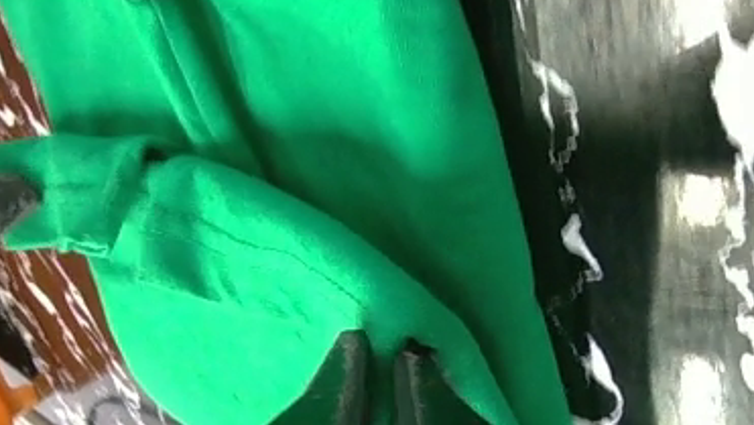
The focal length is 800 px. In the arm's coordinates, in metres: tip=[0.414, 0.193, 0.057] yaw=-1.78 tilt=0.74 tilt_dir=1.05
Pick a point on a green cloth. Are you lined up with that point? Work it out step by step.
Green cloth: pixel (271, 163)
Spot straight below the gripper: (396, 333)
Error right in the picture: about -0.063 m
Error up in the picture: about 0.001 m
Picture right, in the arm's axes = (cos(yaw), sin(yaw)) = (cos(-1.78), sin(-1.78)) = (-0.208, -0.978)
Picture up, in the arm's axes = (-sin(yaw), cos(yaw)) = (0.978, -0.208)
Move = error right * picture right + error up * picture up = -0.063 * (-0.208, -0.978) + 0.001 * (0.978, -0.208) = (0.014, 0.061) m
New position = tip + move = (0.414, 0.193) + (0.014, 0.061) = (0.428, 0.254) m
Length of the move = sqrt(0.014^2 + 0.061^2) = 0.063 m
Lined up (within 0.02 m)? 0.063 >= 0.02, so no
